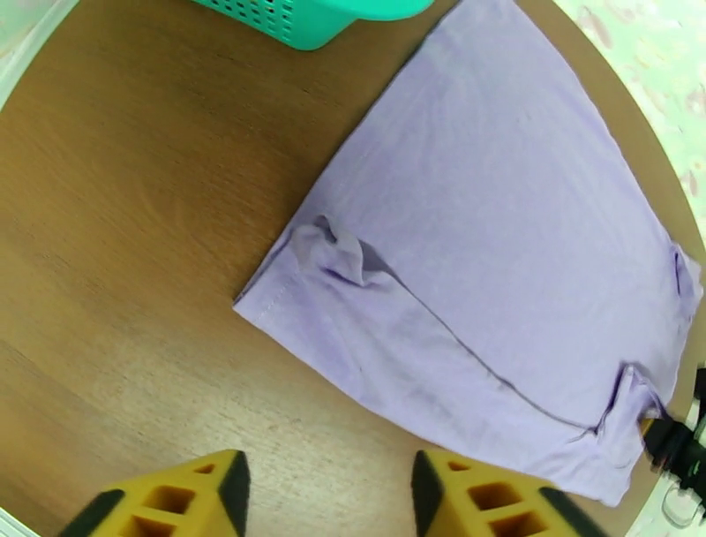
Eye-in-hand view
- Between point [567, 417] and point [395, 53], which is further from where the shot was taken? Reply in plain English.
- Out of point [395, 53] and point [567, 417], the one further from the camera is point [567, 417].
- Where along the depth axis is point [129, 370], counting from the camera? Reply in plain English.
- In this image, the depth of point [129, 370] is roughly 7.3 inches.
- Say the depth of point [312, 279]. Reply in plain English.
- Relative to the camera, point [312, 279] sits at a depth of 8.3 inches.
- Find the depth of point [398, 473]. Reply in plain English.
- From the viewpoint of this photo, point [398, 473] is 9.2 inches away.
